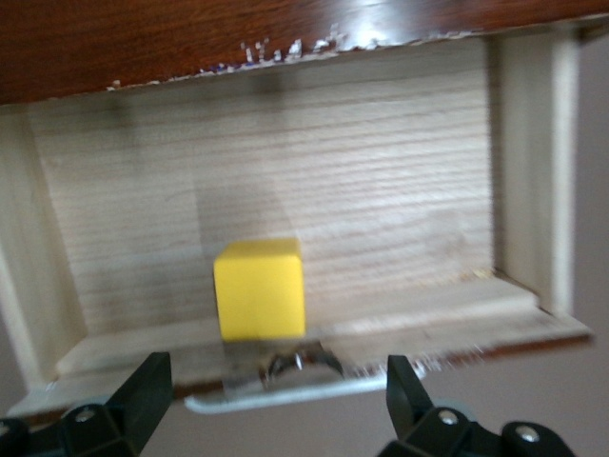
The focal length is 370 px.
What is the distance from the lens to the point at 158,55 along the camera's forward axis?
14.7 centimetres

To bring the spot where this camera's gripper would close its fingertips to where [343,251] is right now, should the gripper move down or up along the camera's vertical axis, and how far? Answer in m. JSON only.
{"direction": "up", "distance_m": 0.045}

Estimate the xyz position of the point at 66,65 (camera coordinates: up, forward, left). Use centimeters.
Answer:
(6.6, 14.7, 9.7)

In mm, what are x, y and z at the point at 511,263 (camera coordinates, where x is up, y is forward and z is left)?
(-23, 256, -143)

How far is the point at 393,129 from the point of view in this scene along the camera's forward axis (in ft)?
0.787

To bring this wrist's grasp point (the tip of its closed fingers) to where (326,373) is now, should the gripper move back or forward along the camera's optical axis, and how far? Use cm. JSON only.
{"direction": "forward", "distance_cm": 7.1}

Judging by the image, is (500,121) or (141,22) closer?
(141,22)

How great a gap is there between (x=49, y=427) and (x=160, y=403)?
0.039 meters

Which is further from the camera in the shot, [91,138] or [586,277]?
[586,277]

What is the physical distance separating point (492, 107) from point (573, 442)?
30.2 centimetres

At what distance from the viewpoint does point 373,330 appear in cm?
22.6

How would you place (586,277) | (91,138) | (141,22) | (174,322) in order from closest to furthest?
(141,22), (91,138), (174,322), (586,277)

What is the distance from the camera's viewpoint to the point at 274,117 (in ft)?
0.766

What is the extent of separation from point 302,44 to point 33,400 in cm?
23.5

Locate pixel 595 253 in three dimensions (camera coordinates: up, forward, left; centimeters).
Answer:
(-1.8, 27.4, -21.7)

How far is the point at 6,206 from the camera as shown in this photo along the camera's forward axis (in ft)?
0.662

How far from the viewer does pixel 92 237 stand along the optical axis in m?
0.242

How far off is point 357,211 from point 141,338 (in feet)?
0.553

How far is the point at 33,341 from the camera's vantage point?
0.691 ft

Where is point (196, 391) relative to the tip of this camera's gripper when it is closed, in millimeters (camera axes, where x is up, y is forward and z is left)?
(-29, 37, 50)

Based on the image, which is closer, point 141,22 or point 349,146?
point 141,22

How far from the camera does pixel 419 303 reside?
0.242 meters

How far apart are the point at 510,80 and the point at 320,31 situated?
148 millimetres

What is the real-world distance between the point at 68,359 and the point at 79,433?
16.0cm

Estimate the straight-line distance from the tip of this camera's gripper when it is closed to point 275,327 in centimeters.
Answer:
4.7

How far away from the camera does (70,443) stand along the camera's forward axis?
0.095 m

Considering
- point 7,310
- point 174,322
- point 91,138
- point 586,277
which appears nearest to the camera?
point 7,310
